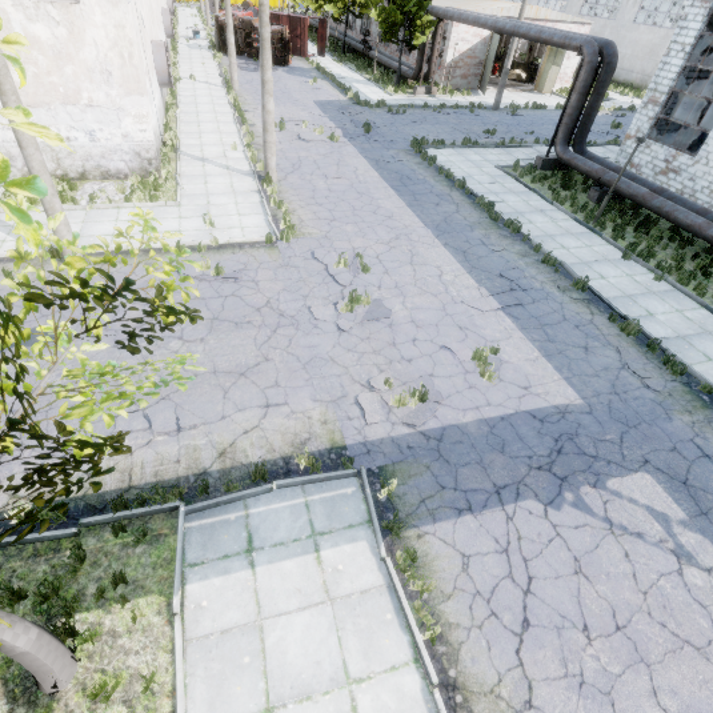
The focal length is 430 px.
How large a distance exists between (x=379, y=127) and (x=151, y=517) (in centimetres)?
2494

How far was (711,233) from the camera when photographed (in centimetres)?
1478

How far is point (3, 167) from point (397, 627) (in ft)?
21.9

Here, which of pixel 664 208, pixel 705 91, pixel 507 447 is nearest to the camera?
pixel 507 447

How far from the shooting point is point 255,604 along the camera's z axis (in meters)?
6.06

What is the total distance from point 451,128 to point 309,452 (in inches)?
988

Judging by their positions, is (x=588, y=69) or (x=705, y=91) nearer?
(x=588, y=69)

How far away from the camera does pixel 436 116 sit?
1114 inches

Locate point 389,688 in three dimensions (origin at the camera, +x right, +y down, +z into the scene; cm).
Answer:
(42, 427, 552)

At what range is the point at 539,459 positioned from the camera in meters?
8.45

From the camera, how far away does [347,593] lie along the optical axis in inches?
248

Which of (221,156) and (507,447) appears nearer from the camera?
(507,447)

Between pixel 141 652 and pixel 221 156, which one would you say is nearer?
pixel 141 652

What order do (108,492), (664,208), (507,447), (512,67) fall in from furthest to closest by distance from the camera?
(512,67), (664,208), (507,447), (108,492)

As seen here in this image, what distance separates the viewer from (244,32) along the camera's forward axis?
37630 millimetres

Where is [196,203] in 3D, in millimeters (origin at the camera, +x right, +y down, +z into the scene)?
(-5922, -5655, 15530)

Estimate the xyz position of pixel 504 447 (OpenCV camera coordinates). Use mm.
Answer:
(2928, 1802, 8589)

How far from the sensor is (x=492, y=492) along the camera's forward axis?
7803 mm

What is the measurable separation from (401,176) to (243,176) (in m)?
7.04

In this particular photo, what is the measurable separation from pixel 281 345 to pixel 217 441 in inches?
118

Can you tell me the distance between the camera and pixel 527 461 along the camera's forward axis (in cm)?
837

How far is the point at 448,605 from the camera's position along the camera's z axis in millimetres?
6324

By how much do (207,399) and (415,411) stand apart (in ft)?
14.3
